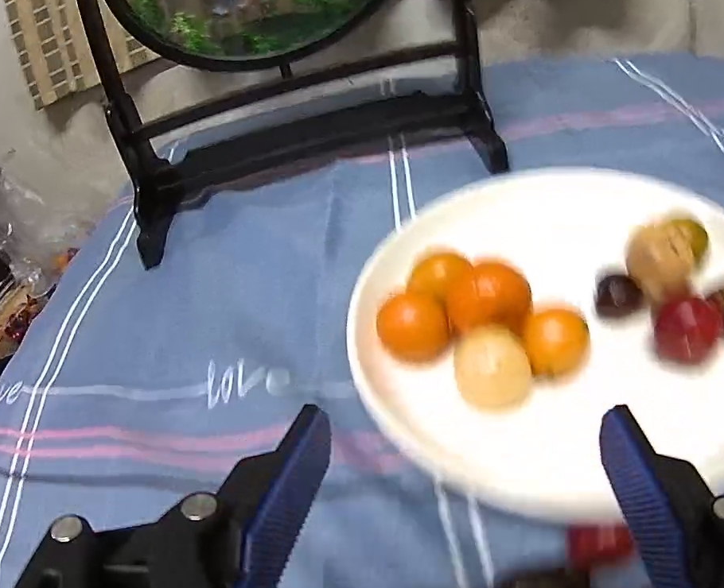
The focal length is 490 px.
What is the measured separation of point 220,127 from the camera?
63.3cm

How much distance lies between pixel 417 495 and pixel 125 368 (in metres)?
0.23

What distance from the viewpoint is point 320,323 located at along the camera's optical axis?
31.4 cm

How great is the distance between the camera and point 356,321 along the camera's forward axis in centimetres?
26.1

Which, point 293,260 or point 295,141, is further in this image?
point 295,141

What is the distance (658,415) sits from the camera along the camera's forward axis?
200mm

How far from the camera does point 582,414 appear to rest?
21.4 centimetres

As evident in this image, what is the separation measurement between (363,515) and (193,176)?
0.38 metres

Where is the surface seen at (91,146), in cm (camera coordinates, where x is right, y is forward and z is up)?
(-75.3, 113.7, 38.0)

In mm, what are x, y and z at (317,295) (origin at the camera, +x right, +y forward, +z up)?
(-30, 331, -1)

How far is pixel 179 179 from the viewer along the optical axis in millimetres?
470

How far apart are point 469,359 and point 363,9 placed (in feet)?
1.07

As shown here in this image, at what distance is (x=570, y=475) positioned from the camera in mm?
192

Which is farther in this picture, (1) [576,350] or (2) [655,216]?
(2) [655,216]

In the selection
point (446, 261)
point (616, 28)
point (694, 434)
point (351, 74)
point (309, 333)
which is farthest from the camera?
point (616, 28)

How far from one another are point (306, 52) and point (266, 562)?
1.378 feet

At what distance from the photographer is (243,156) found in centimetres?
46.2

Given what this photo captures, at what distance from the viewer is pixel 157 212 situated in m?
0.46

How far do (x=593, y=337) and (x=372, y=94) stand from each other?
45.7 cm

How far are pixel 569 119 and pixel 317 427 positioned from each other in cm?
44.1

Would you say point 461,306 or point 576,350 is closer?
point 576,350

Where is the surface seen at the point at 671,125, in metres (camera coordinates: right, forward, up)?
(0.292, 0.383, 0.167)

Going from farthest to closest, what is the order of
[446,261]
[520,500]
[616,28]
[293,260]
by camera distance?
[616,28] → [293,260] → [446,261] → [520,500]
